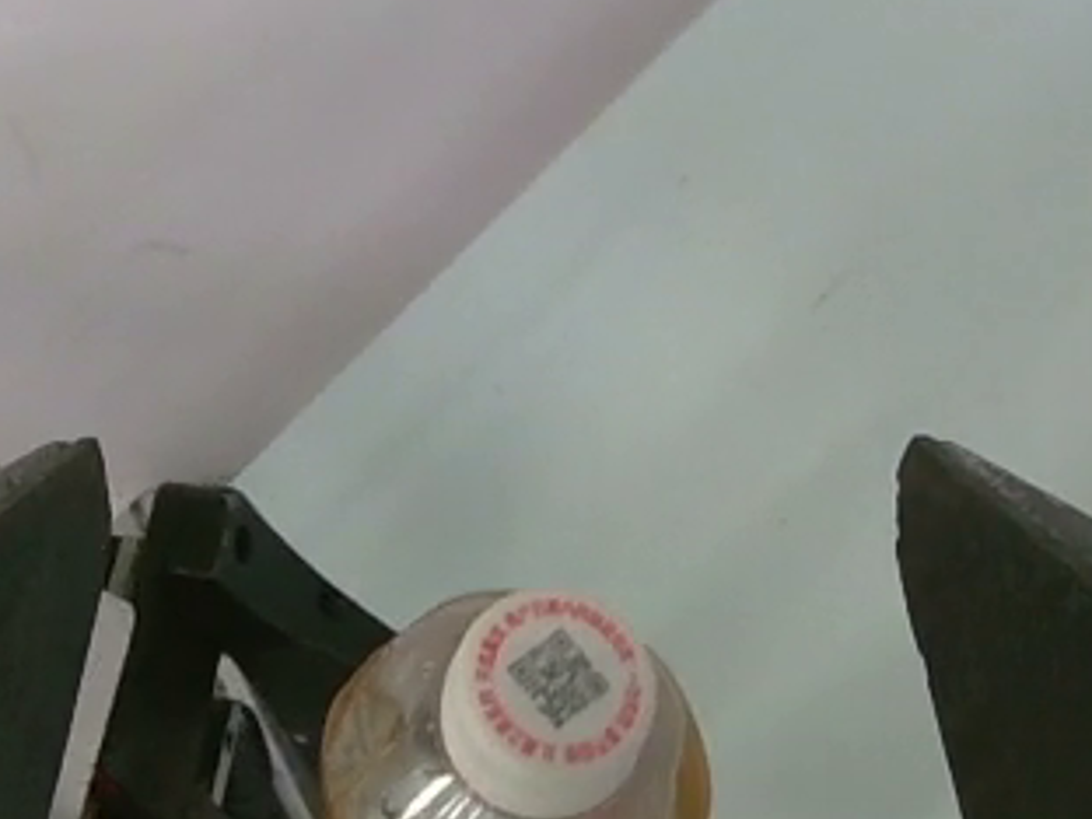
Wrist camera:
the bottle seen at column 512, row 754 distance from viewpoint = 7.5 inches
true distance the bottle seen at column 512, row 754 to the white cap seen at column 551, row 691 = 0.4 inches
object width the white cap seen at column 551, row 691 = 1.2 inches
the white cap seen at column 551, row 691 distance from lens = 7.6 inches
